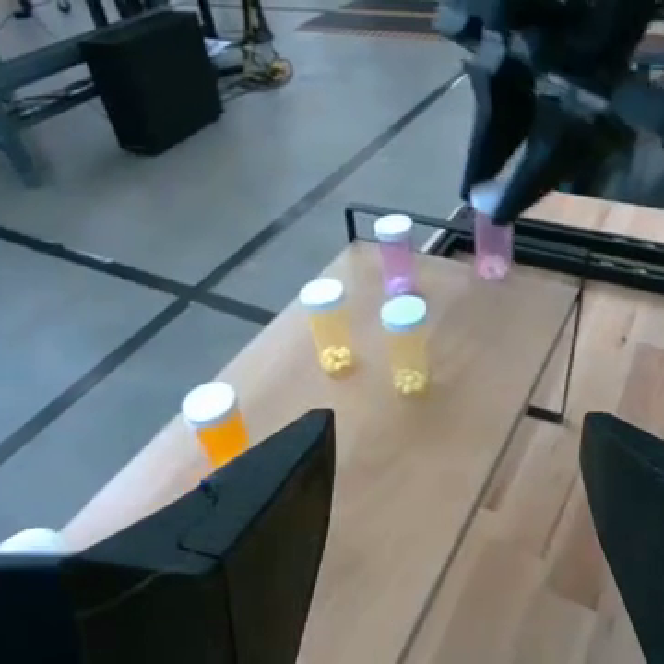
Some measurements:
If the yellow bottle at (213, 415) were stacked directly on top of the white cap at (323, 294), which way would the yellow bottle at (213, 415) have to shift sideways in the image: right or left?
A: left
B: right

B: right

If the image were spun a whole turn in its own plane, would the yellow bottle at (213, 415) lie to the left or right of the pink bottle at (491, 237)?
A: left
B: right

A: left

In a horizontally flipped copy of this photo, which side would the pink bottle at (491, 237) be on compared with the white cap at (323, 294), right or left?
A: right
B: left

B: left

If the screen darkens row by row starting at the bottom, which of the white cap at (323, 294) or the yellow bottle at (213, 415) goes dark first?
A: the white cap
B: the yellow bottle

B: the yellow bottle

